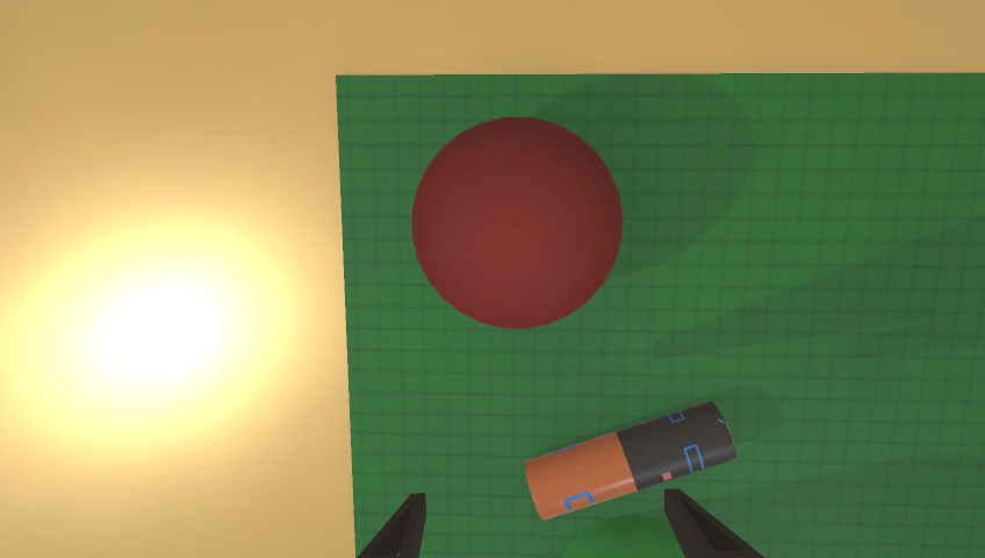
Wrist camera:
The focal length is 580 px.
Compared with the jaws, is the battery on the left or the right? The battery? right.
Q: in the end effector's frame, how should the end effector translate to align with the ball (inches)? Roughly is fine. Shift 0 inches left and 3 inches up.
Please say if the spot at x=481, y=286 is on the left or right of the tool. From what I can see, left.
So if I just push forward from here, do I pass within 1 inch of the spot at x=507, y=421? (Y/N) Y
Am I to the right of the spot at x=832, y=290, meaning I should slide left? (Y/N) N
Tell me how much farther the gripper must advance to line up with the battery. Report lengths in inches. Roughly is fine. 2 inches from the fingertips.
How far from the camera would you say the ball is (inches)? Roughly is fine. About 6 inches from the camera.
